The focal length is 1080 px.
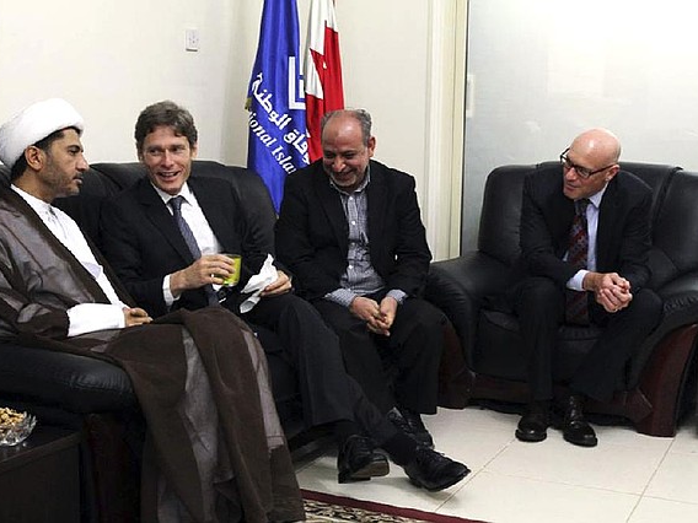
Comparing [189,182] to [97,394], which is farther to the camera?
[189,182]

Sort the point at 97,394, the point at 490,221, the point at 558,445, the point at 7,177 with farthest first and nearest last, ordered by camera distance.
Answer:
1. the point at 490,221
2. the point at 558,445
3. the point at 7,177
4. the point at 97,394

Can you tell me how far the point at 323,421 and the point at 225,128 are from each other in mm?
2125

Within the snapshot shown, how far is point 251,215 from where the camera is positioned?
13.5 feet

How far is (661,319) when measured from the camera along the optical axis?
3996mm

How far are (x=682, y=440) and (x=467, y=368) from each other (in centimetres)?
86

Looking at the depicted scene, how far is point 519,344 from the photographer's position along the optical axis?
4.21 metres

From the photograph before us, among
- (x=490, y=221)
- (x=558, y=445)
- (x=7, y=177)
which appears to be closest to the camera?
(x=7, y=177)

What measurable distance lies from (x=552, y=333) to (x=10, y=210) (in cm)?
205

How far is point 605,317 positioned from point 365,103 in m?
1.78

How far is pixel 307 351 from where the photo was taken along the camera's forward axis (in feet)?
11.2

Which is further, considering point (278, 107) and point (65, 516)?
point (278, 107)

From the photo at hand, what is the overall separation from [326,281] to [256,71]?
4.43 ft

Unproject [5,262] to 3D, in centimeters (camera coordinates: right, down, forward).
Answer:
(-94, 0, 293)

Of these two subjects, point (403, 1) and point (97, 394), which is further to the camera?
point (403, 1)

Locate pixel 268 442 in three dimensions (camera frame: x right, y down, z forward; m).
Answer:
(-0.22, 0.51, 3.00)

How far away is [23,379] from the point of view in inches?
107

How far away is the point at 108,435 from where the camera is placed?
2701mm

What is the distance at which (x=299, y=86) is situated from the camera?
4.86 metres

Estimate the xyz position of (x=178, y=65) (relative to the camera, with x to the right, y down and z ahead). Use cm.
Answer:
(-74, -85, 468)

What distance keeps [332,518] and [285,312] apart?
704 mm

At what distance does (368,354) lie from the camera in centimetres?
369

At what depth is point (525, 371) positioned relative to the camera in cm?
422
